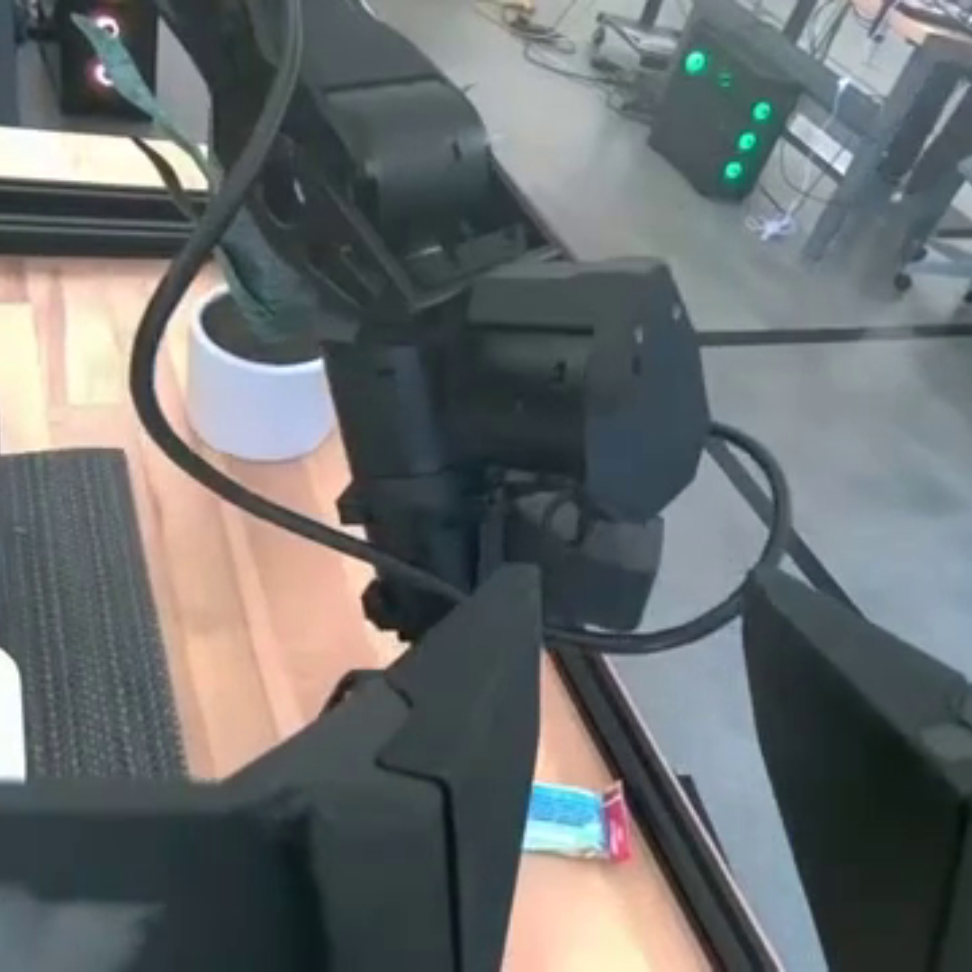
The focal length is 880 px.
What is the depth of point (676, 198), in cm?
396.9
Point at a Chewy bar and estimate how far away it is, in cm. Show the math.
Location: (576, 819)
Opposite edges: (576, 789), (576, 857)
Span in pixels = 857 − 789 = 68 px
Real span ≈ 3.2 cm
Depth = focal length × real span ÷ span in pixels = 880 × 3.2 ÷ 68 = 41.4 cm
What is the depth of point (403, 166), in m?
0.269
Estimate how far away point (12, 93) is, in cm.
228.7
